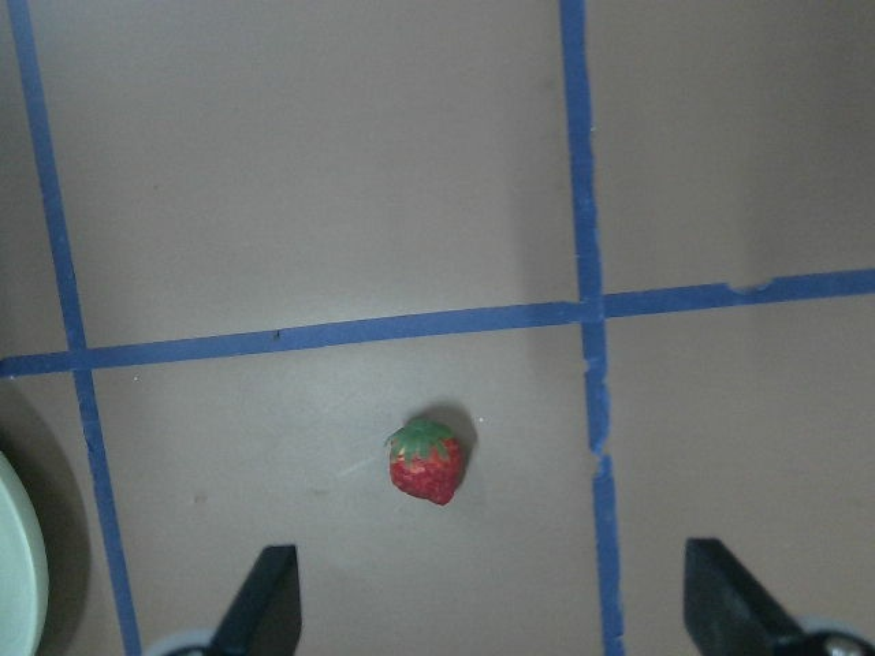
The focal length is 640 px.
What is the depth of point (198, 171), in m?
0.278
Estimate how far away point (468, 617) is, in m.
0.290
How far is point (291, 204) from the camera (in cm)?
27.4
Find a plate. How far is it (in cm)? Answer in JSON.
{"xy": [22, 550], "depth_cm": 29.9}
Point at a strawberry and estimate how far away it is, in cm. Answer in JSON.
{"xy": [424, 450], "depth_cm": 26.3}
